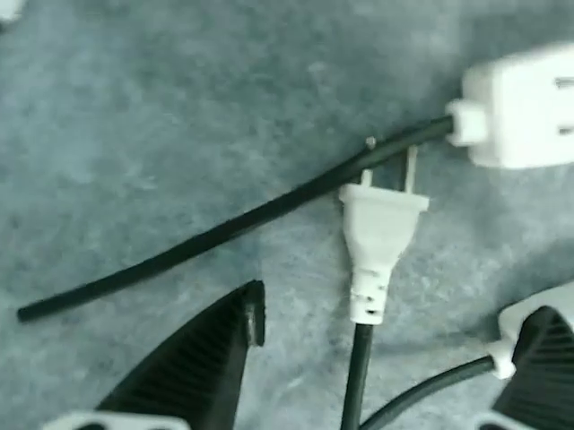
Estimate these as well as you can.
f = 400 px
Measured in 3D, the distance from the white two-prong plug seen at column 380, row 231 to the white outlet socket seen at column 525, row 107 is 5 cm.
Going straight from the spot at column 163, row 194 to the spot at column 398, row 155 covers 7 cm.
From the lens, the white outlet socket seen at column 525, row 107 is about 10 cm away.
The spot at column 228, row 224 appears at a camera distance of 12 cm.
